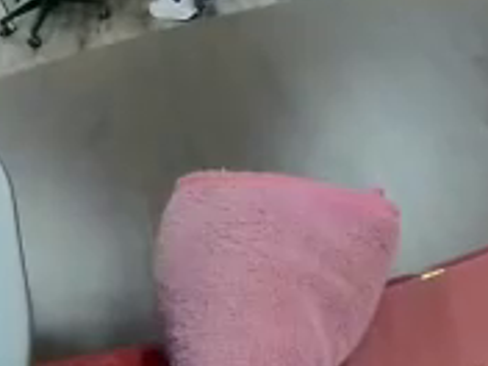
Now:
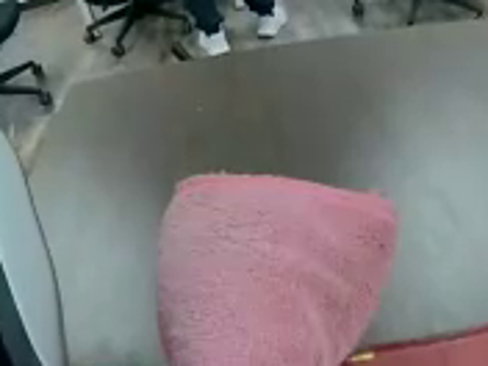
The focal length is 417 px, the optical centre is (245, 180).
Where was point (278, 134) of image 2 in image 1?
[183, 116]
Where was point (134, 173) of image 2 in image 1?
[44, 170]
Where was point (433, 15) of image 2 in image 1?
out of view
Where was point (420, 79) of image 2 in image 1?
[321, 48]
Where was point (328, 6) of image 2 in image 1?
out of view
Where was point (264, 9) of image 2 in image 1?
out of view
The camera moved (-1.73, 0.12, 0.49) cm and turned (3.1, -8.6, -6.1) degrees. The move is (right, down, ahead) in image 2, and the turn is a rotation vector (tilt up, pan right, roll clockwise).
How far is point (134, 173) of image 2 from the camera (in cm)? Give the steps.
Same point in image 1: (44, 170)
Lens distortion: too large to triangulate
Estimated depth: about 26.1 cm
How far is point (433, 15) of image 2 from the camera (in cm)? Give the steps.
Same point in image 1: out of view, so can't triangulate
Estimated depth: about 189.7 cm
